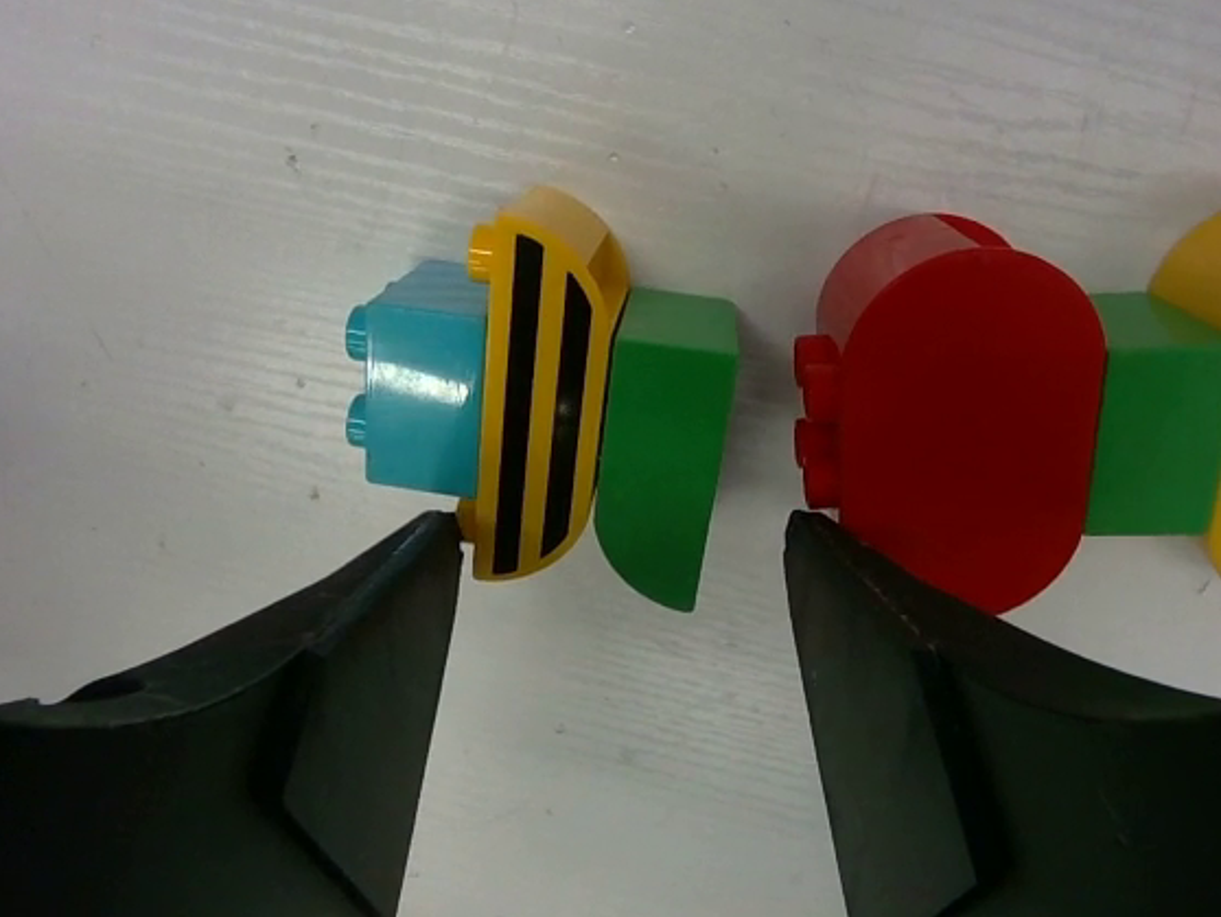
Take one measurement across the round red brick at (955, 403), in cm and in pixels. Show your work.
Actual size: about 4.6 cm
Endpoints: (818, 335), (1092, 472)
Size in pixels = sqrt((1092 - 818)^2 + (472 - 335)^2) = 306 px
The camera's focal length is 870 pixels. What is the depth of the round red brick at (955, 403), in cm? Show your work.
Depth = focal length * actual size / size in pixels = 870 * 4.6 / 306 = 13.1 cm
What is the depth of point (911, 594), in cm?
10.2
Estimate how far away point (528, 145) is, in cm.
15.0
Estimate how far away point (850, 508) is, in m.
0.14
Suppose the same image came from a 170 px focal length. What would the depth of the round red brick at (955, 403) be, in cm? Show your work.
Depth = focal length * actual size / size in pixels = 170 * 4.6 / 306 = 2.6 cm
